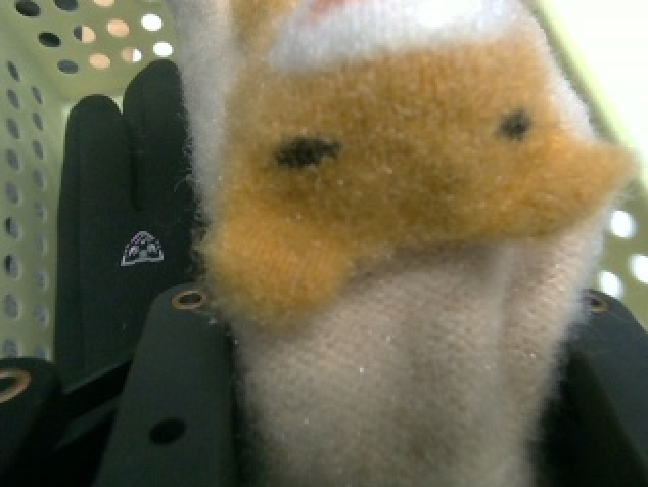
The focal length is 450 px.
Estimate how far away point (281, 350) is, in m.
0.063
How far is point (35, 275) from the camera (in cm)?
17.1
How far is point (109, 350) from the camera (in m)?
0.144
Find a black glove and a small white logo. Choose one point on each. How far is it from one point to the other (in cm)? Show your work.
Black glove: pixel (129, 215), depth: about 17.0 cm
Small white logo: pixel (144, 250), depth: about 16.4 cm
Difference in the image plane: about 1.6 cm
Depth difference = 17.0 - 16.4 = 0.6 cm
Total distance = sqrt(difference in the image plane^2 + depth difference^2) = sqrt(1.6^2 + 0.6^2) = 1.7 cm
